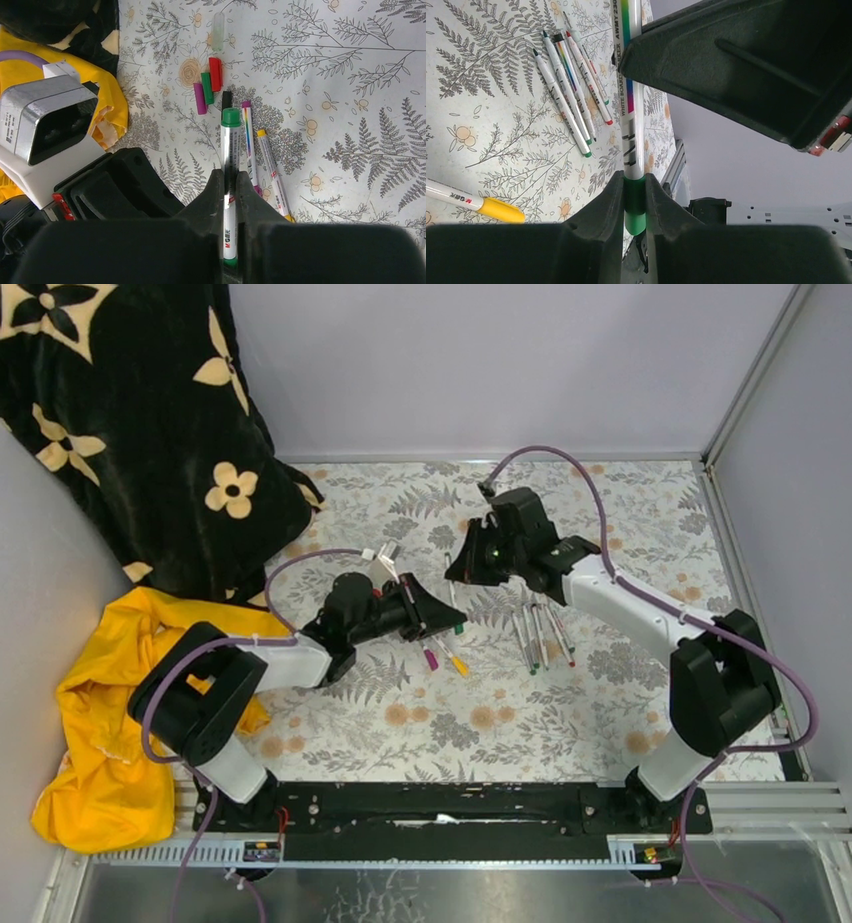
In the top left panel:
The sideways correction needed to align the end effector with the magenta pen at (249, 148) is 2.0 centimetres right.
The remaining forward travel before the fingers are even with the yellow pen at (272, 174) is 7.7 centimetres.
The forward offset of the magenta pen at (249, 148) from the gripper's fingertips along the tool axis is 10.8 centimetres.
